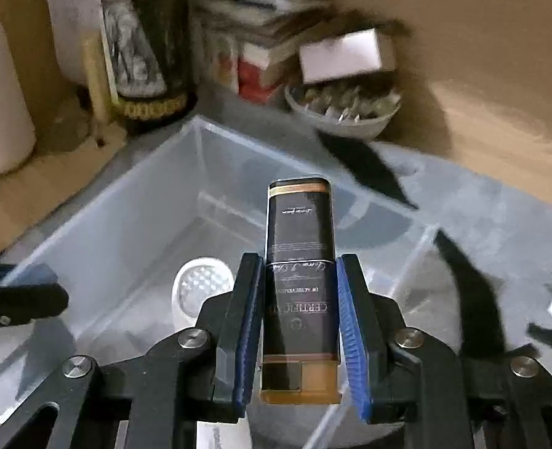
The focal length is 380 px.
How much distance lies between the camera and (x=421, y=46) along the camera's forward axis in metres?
0.315

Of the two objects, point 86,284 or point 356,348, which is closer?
point 356,348

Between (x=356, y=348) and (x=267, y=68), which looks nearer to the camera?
(x=356, y=348)

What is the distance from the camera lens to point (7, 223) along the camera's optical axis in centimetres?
28.4

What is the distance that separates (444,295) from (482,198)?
0.111m

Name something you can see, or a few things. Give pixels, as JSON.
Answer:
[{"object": "clear plastic bin", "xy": [109, 241]}]

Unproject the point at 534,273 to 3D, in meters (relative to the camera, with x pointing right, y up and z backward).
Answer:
(0.198, -0.045, -0.245)

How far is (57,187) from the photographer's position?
316 mm

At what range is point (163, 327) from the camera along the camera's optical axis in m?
0.222

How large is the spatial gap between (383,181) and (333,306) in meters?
0.220

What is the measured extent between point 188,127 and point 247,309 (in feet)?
0.541

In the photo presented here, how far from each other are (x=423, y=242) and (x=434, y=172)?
0.522ft

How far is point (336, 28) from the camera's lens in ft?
0.922

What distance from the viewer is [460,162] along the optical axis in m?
0.367

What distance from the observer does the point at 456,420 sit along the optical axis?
56 mm

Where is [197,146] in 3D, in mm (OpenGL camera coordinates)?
(-52, 50, -241)

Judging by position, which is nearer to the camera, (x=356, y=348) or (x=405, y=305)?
(x=356, y=348)

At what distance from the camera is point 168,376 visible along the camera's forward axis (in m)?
0.070
